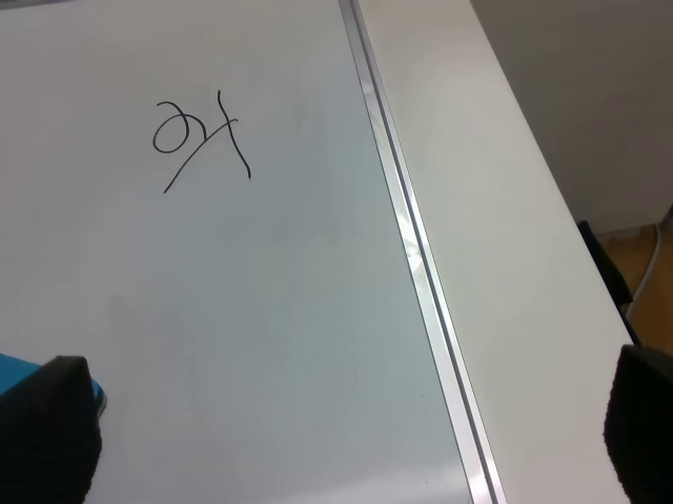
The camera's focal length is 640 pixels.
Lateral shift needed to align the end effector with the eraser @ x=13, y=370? left by 20.1 cm
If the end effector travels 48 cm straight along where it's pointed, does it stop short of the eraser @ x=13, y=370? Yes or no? no
